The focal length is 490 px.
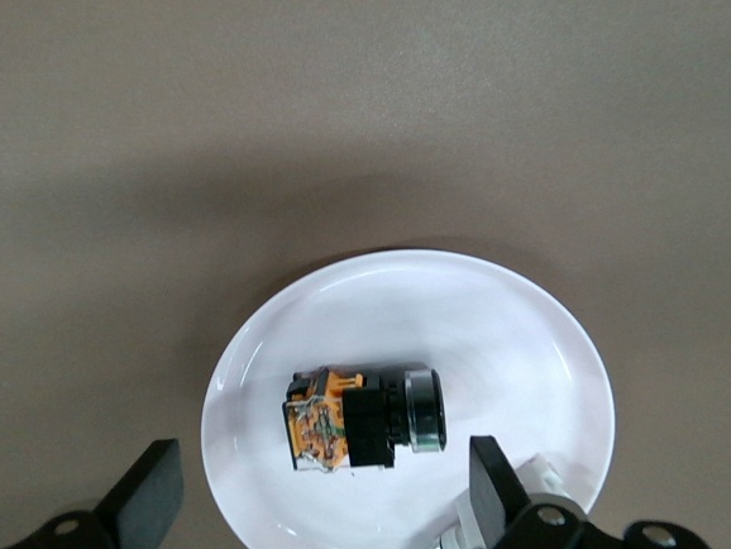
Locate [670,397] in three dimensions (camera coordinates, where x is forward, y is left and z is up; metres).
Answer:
(0.239, -0.149, -0.060)

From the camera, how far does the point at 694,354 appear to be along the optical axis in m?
0.233

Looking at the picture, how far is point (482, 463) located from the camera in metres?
0.133

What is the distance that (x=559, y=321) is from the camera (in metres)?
0.216

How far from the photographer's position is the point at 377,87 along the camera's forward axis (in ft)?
0.644

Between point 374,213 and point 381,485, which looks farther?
point 381,485

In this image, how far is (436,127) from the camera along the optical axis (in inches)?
7.93

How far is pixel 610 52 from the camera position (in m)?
0.196

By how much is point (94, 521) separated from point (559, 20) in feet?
0.732

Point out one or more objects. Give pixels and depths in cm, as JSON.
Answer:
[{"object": "orange switch", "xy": [361, 421], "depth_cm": 20.4}]

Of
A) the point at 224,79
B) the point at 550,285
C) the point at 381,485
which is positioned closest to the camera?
the point at 224,79

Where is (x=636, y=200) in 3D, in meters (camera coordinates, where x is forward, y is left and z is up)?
(0.212, -0.117, 0.032)

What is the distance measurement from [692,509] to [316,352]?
21.4 centimetres

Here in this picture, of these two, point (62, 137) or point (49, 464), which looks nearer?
point (62, 137)

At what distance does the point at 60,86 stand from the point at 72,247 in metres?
0.066

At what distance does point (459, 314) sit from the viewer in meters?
0.220

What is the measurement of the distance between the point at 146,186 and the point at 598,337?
214 millimetres

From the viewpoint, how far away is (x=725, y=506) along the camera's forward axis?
0.845 ft
